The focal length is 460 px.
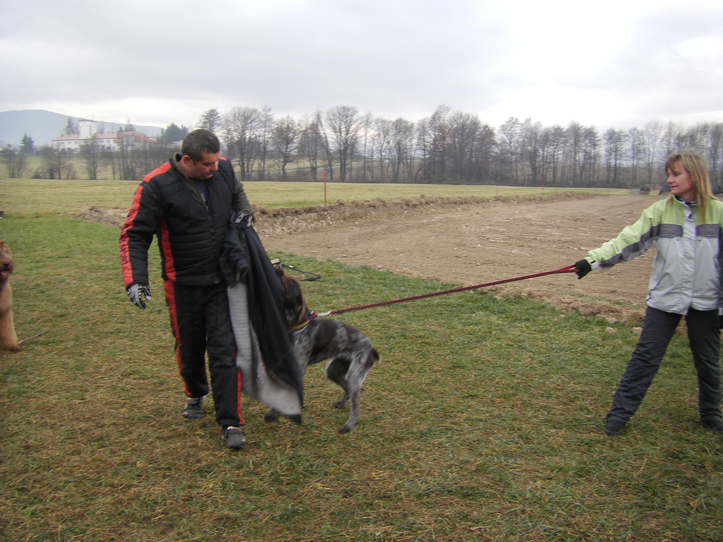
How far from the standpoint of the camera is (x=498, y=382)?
4465 mm

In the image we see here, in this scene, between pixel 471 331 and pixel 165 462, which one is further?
pixel 471 331

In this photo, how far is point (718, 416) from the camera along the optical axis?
356cm

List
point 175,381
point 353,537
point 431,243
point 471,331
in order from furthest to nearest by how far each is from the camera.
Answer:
point 431,243 > point 471,331 > point 175,381 > point 353,537

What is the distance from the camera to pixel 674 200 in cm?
347

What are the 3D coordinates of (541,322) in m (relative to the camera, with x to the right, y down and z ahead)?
(2.44, 0.70, 6.21)

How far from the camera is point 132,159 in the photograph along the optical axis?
149ft

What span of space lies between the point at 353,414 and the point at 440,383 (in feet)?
3.84

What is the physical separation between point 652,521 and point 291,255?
9.73 meters

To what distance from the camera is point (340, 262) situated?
1055 centimetres

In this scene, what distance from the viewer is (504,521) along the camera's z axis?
2.57m

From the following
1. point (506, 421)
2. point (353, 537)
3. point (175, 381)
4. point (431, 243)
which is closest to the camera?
point (353, 537)

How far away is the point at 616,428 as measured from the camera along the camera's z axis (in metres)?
3.53

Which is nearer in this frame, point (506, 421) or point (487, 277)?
point (506, 421)

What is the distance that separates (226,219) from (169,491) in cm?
176

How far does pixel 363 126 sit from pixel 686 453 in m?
79.3

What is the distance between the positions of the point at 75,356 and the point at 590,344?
588 centimetres

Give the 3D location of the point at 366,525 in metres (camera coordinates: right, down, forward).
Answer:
(0.03, 1.40, 2.53)

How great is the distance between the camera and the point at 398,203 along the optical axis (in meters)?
21.5

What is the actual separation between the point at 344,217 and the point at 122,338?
44.5 feet

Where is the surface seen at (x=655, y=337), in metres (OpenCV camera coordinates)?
(2.22, 0.50, 3.47)

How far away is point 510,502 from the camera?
8.96 ft

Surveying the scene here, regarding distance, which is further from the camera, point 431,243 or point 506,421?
point 431,243
